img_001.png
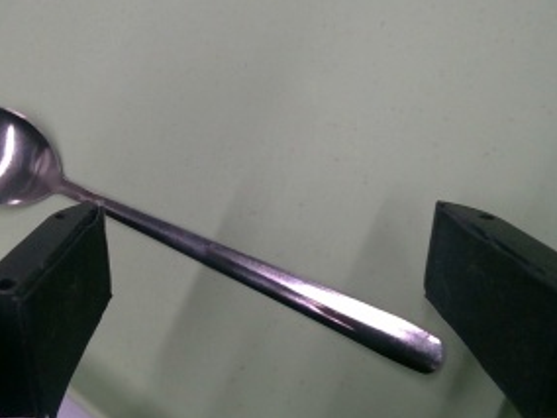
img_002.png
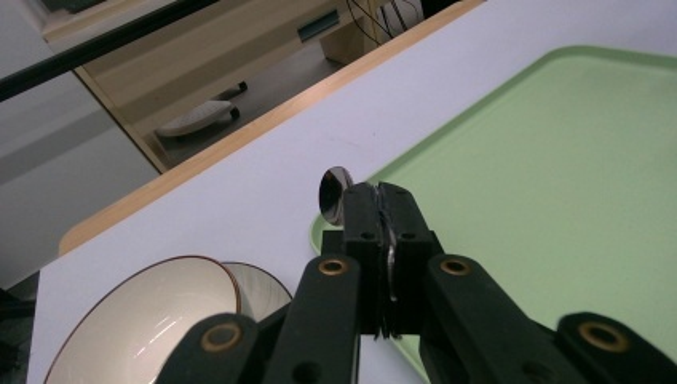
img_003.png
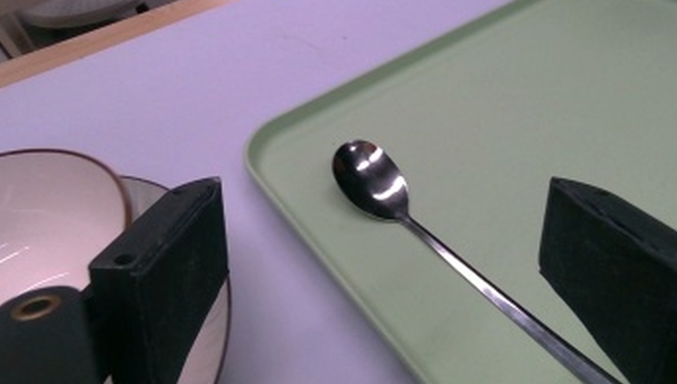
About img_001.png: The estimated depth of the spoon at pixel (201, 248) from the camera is 130 mm.
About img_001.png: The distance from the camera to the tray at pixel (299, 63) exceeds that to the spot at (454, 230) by 49 mm.
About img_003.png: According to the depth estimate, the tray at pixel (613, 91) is 277 mm from the camera.
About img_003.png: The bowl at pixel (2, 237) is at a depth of 180 mm.
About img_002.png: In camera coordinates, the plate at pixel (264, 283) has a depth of 253 mm.
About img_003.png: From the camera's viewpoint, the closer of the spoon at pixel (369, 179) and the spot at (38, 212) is the spot at (38, 212).
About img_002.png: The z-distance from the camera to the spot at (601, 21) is 430 mm.
